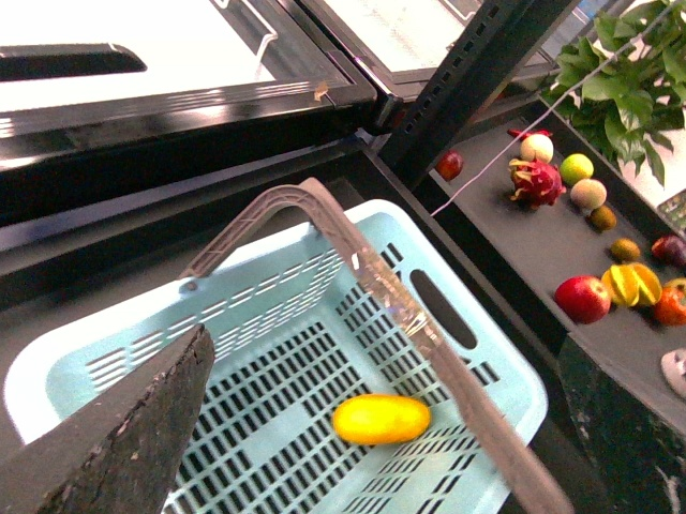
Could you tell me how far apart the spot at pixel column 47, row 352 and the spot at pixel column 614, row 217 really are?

Straight line: 128.4 cm.

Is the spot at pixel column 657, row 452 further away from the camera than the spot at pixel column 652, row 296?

no

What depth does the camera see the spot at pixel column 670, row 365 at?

Depth: 92.2 cm.

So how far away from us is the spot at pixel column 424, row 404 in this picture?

That's 54.2 cm.

